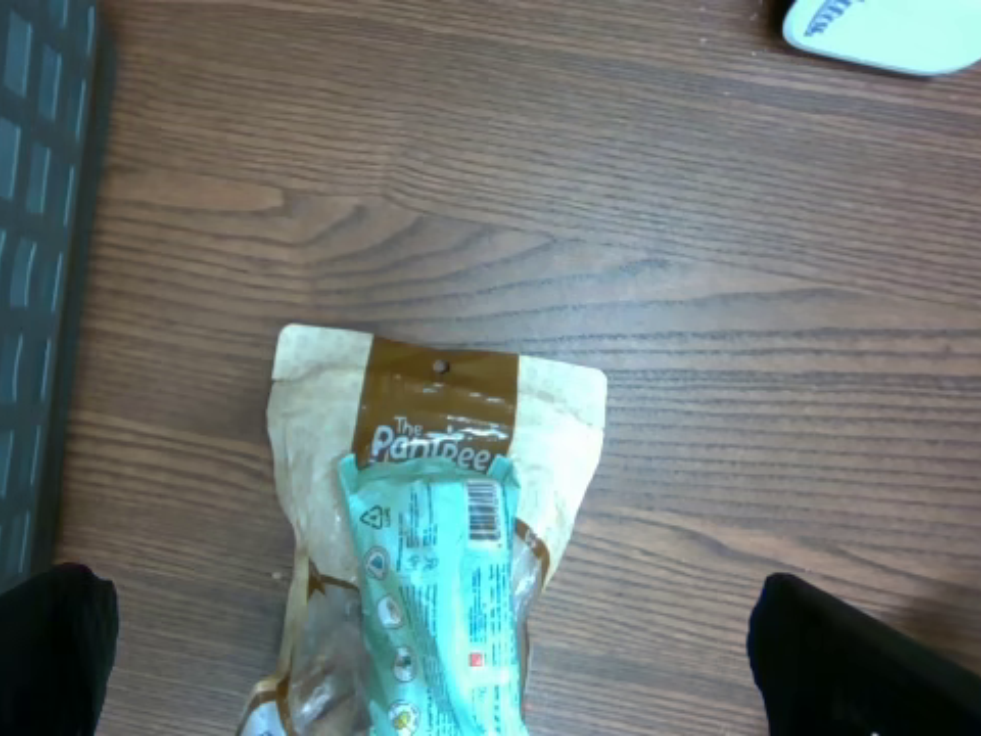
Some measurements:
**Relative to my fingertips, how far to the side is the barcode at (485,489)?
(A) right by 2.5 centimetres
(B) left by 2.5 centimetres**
(A) right by 2.5 centimetres

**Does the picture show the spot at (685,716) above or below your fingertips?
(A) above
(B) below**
(B) below

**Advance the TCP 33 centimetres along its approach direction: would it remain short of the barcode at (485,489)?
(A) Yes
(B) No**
(B) No

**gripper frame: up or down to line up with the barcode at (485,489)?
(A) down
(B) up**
(A) down

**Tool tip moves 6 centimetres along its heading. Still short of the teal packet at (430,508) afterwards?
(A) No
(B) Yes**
(B) Yes

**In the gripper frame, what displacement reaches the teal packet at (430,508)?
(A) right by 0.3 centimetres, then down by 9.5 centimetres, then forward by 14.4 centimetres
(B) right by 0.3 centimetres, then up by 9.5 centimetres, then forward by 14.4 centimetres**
(A) right by 0.3 centimetres, then down by 9.5 centimetres, then forward by 14.4 centimetres

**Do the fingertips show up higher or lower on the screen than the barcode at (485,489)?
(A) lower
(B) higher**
(A) lower

